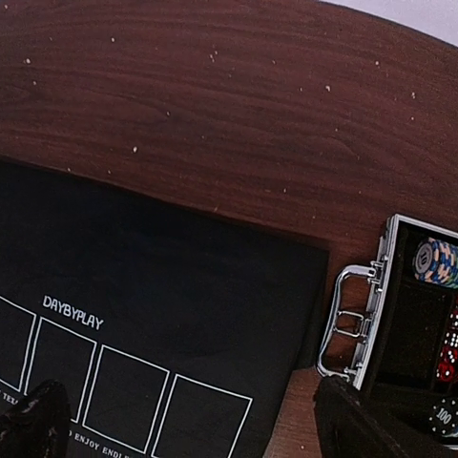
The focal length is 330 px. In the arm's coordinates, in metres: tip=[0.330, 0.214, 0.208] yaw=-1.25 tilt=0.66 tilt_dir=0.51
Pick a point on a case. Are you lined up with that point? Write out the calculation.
Case: at (404, 331)
Going straight down, the gripper lands at: (222, 339)
Offset right in the image ≈ 0.175 m
Offset up in the image ≈ -0.009 m, ignoring height (the point only appears above the landing spot because of the viewpoint)
Image right, in the arm's axes = (cos(yaw), sin(yaw)) = (cos(-1.25), sin(-1.25)) = (0.315, -0.949)
Image up, in the arm's axes = (-sin(yaw), cos(yaw)) = (0.949, 0.315)
Move = offset right · image right + offset up · image up = 0.175 · (0.315, -0.949) + (-0.009) · (0.949, 0.315) = (0.047, -0.169) m
Target = tip + move = (0.330, 0.214) + (0.047, -0.169) = (0.377, 0.045) m
Distance to move = √(0.047² + (-0.169)²) = 0.175 m
Lined up (within 0.02 m)? 0.175 ≥ 0.02, so no
